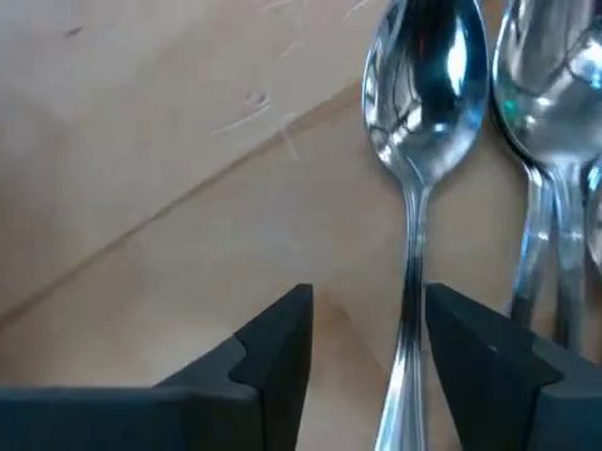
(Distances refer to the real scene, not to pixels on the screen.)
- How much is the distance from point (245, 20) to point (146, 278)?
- It comes to 3.2 in.
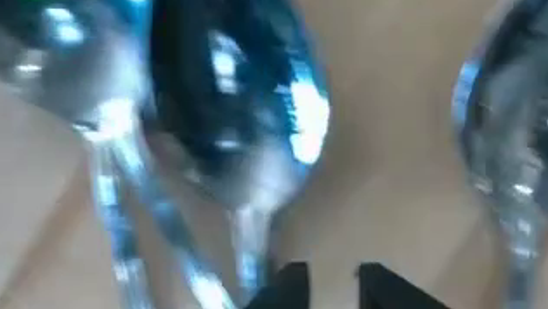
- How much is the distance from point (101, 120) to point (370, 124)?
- It comes to 2.4 in.
